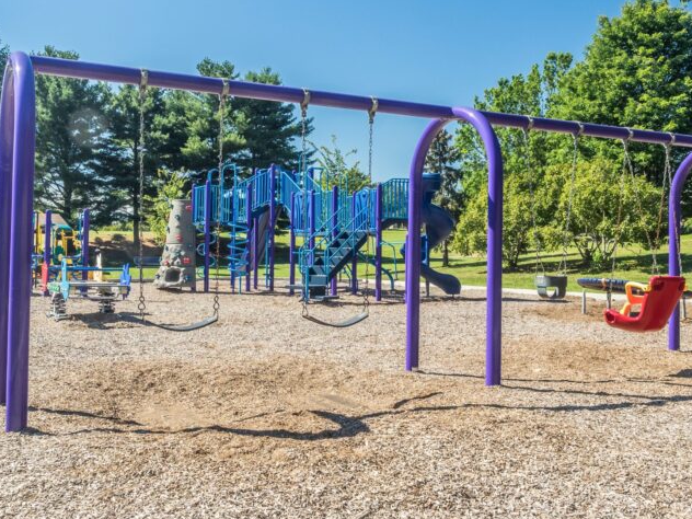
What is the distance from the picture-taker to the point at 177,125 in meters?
39.7

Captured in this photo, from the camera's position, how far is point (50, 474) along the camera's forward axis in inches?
145

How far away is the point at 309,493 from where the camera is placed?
348 cm

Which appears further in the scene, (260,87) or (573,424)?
(260,87)

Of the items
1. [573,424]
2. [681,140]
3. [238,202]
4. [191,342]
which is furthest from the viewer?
[238,202]

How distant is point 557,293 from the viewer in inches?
631

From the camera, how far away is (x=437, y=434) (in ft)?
14.6

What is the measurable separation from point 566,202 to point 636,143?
1316 centimetres

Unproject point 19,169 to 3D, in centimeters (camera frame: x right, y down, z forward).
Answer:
(-224, -62, 447)

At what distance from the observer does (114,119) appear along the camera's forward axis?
128ft

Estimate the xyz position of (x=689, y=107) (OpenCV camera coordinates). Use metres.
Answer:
(17.26, -7.65, 33.54)

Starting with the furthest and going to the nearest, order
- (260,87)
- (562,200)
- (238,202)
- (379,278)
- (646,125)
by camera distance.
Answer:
(646,125) → (562,200) → (238,202) → (379,278) → (260,87)

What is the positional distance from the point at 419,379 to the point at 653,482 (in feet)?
8.99

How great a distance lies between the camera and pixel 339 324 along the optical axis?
6539mm

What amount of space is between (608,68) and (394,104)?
3306cm

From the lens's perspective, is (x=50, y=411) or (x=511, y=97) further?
(x=511, y=97)

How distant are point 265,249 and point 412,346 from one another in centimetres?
1685

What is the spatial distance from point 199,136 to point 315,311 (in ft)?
90.8

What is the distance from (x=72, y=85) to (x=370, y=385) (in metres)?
36.5

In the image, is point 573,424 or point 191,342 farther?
point 191,342

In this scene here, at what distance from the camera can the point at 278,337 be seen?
946cm

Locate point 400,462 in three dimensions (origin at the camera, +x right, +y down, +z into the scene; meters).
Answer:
(0.31, 1.18, 3.93)

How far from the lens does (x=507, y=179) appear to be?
31.7 m
